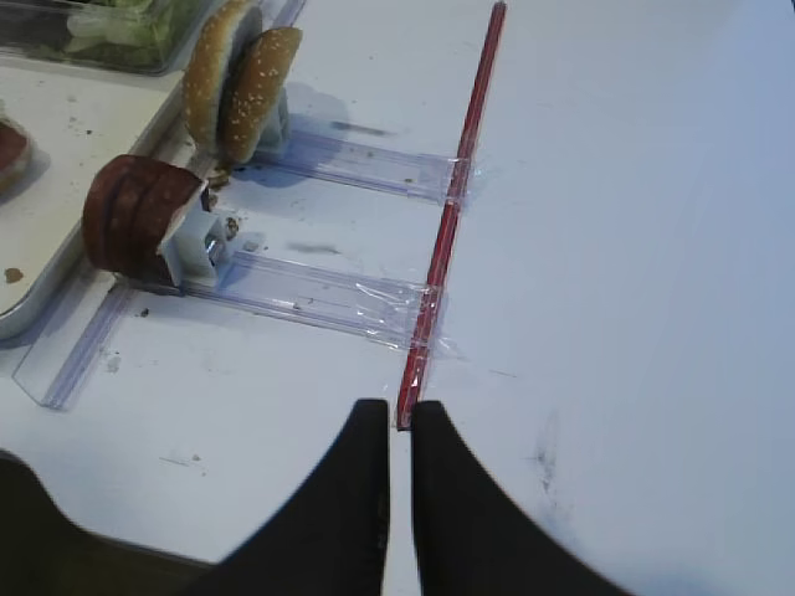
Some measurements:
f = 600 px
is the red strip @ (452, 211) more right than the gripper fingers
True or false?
True.

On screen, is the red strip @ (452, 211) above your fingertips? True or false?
True.

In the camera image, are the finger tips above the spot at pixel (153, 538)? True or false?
True.

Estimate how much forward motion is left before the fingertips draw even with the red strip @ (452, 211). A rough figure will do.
10 inches.

